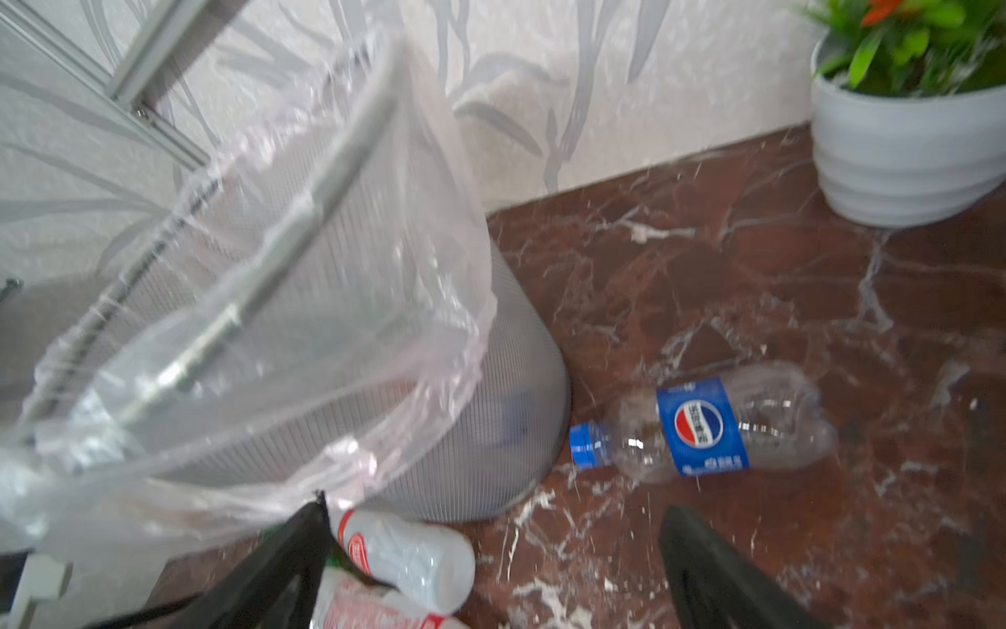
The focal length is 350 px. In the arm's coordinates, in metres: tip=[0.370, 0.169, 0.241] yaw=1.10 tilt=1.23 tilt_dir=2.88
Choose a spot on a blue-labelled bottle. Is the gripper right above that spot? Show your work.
Blue-labelled bottle: at (739, 420)
Spot straight below the gripper: (654, 588)
Error right in the picture ≈ 0.083 m
Error up in the picture ≈ 0.070 m
Picture right, in the arm's axes = (cos(yaw), sin(yaw)) = (cos(1.10), sin(1.10)) = (0.454, 0.891)
Picture up, in the arm's axes = (-sin(yaw), cos(yaw)) = (-0.891, 0.454)
Move = error right · picture right + error up · picture up = 0.083 · (0.454, 0.891) + 0.070 · (-0.891, 0.454) = (-0.025, 0.106) m
Goal = tip + move = (0.370, 0.169) + (-0.025, 0.106) = (0.345, 0.275) m
Length of the move = √((-0.025)² + 0.106²) = 0.109 m
Lined up (within 0.02 m)? 0.109 ≥ 0.02, so no
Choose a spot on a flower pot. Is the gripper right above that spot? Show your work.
Flower pot: at (909, 158)
Spot straight below the gripper: (654, 588)
Error right in the picture ≈ 0.226 m
Error up in the picture ≈ 0.187 m
Picture right, in the arm's axes = (cos(yaw), sin(yaw)) = (cos(1.10), sin(1.10)) = (0.454, 0.891)
Picture up, in the arm's axes = (-sin(yaw), cos(yaw)) = (-0.891, 0.454)
Move = error right · picture right + error up · picture up = 0.226 · (0.454, 0.891) + 0.187 · (-0.891, 0.454) = (-0.064, 0.286) m
Goal = tip + move = (0.370, 0.169) + (-0.064, 0.286) = (0.306, 0.455) m
Length of the move = √((-0.064)² + 0.286²) = 0.293 m
Lined up (within 0.02 m)? 0.293 ≥ 0.02, so no
